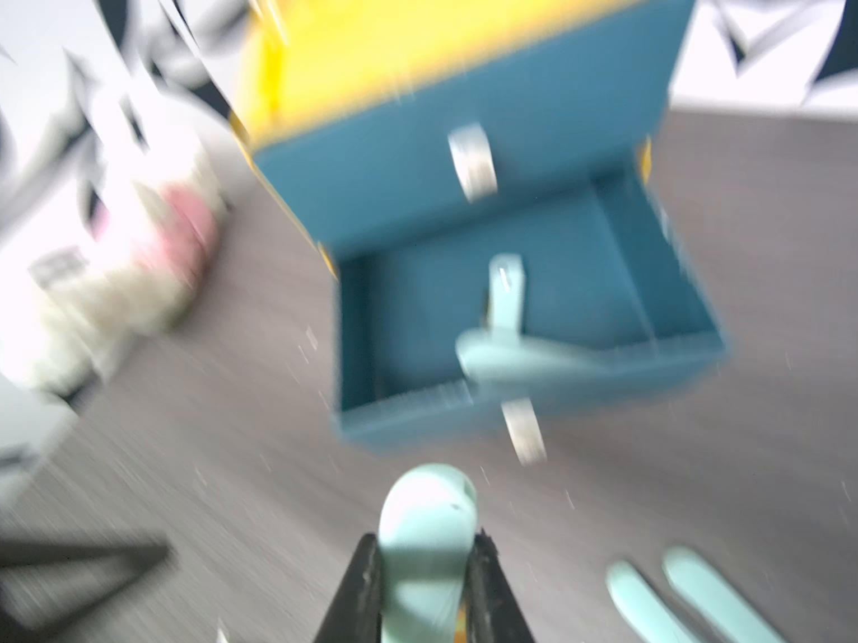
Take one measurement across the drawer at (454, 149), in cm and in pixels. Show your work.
True size ≈ 17.6 cm
Edges: (293, 212), (673, 66)
Size in pixels = √((673 − 293)² + (212 − 66)²) = 407 px
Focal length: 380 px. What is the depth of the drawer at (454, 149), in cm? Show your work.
Distance from the camera = focal length × true size ÷ size in pixels = 380 × 17.6 ÷ 407 = 16.4 cm
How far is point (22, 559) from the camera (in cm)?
15.5
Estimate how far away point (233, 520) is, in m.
0.342
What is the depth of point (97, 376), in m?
0.475
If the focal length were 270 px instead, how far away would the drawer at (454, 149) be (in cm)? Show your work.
Distance from the camera = focal length × true size ÷ size in pixels = 270 × 17.6 ÷ 407 = 11.7 cm
